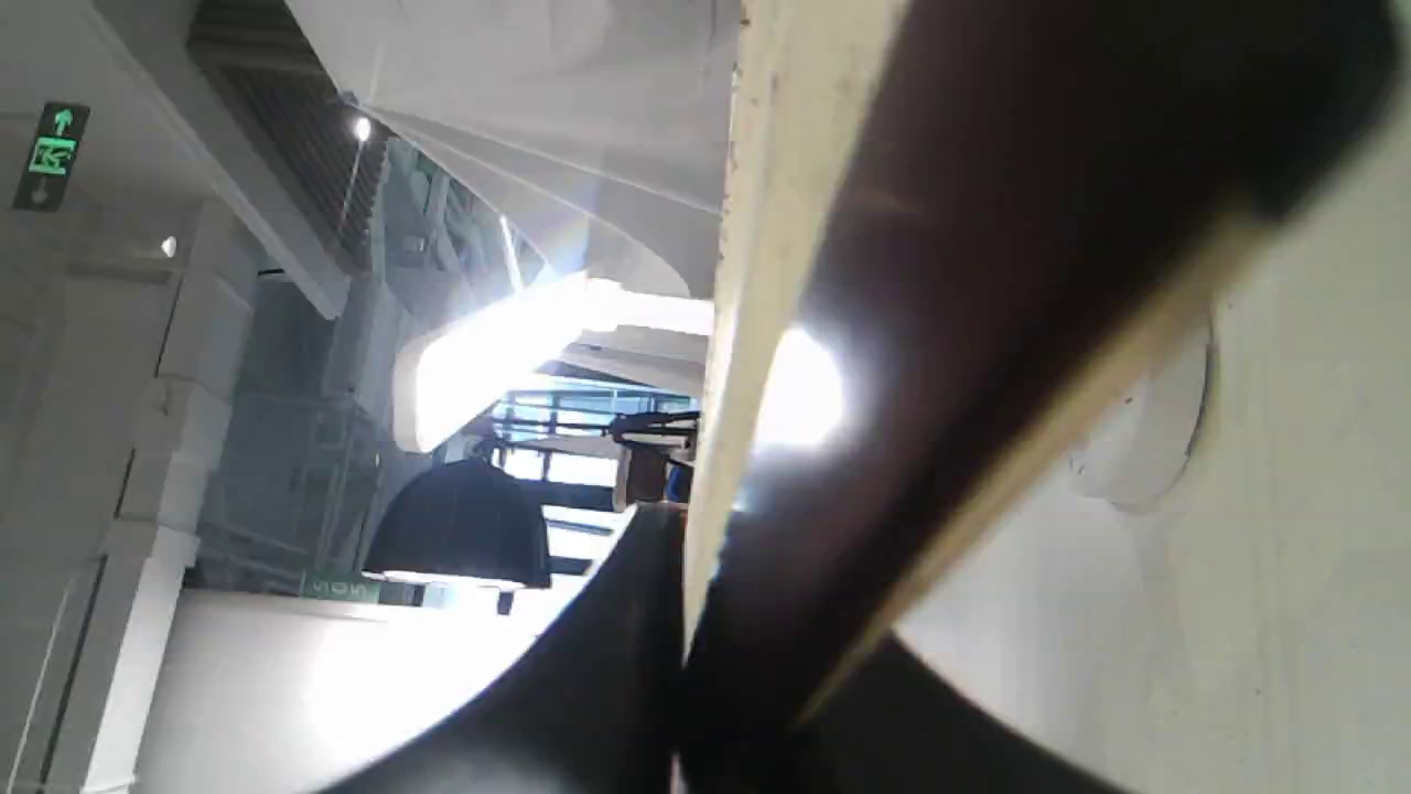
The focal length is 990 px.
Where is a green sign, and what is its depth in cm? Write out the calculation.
Pixel: (49, 156)
Edges: (34, 211), (69, 103)
Apparent span = sqrt((69 - 34)**2 + (211 - 103)**2) = 114 px
Actual span ~ 39.3 cm
Distance = focal length * actual span / apparent span = 990 * 39.3 / 114 = 341.3 cm
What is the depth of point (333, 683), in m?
4.354
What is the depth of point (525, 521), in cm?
421.5
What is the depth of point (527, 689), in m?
0.074
